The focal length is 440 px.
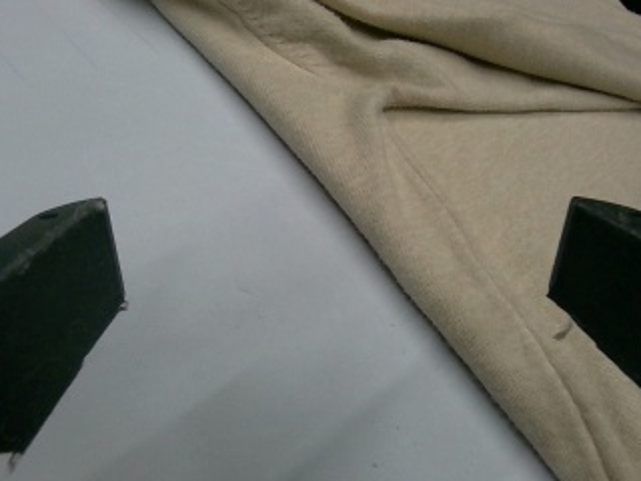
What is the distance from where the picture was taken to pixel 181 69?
212mm

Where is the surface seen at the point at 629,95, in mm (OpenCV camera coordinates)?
(197, -93, 277)

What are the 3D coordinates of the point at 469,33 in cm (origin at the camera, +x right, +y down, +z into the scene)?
(8.4, -11.7, 24.4)

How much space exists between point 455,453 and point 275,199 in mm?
108

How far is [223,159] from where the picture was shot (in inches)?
7.12

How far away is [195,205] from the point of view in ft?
0.535

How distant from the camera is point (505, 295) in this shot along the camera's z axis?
0.519 feet

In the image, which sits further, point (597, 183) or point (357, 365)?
point (597, 183)

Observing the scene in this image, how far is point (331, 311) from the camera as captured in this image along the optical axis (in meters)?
0.149

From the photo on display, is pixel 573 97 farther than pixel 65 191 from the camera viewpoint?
Yes

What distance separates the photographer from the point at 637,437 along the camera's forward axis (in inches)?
5.36

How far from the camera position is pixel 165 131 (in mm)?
184

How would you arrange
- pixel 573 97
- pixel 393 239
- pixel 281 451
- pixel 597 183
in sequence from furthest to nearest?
pixel 573 97
pixel 597 183
pixel 393 239
pixel 281 451

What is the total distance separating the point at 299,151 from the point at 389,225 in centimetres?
5.2

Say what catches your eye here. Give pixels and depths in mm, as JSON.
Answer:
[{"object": "white table cover", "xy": [91, 121], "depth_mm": 178}]

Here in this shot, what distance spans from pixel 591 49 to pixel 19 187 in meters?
0.317

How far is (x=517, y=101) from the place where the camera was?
25.0 cm

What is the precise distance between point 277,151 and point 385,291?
79mm
